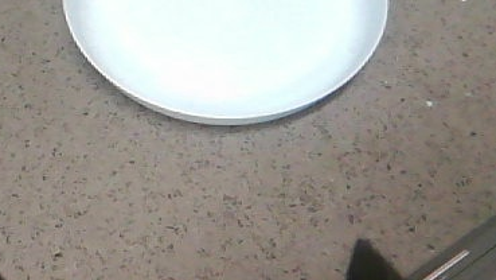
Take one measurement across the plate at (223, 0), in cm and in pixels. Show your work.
Physical size ≈ 18.2 cm
Opposite edges: (63, 2), (387, 2)
Size in pixels = 387 - 63 = 324 px
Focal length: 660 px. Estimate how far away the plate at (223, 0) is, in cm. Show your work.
Distance = focal length * physical size / size in pixels = 660 * 18.2 / 324 = 37.1 cm
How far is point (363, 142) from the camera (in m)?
0.345
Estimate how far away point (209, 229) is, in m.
0.320
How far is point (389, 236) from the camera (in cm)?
31.8
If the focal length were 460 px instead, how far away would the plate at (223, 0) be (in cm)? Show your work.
Distance = focal length * physical size / size in pixels = 460 * 18.2 / 324 = 25.8 cm
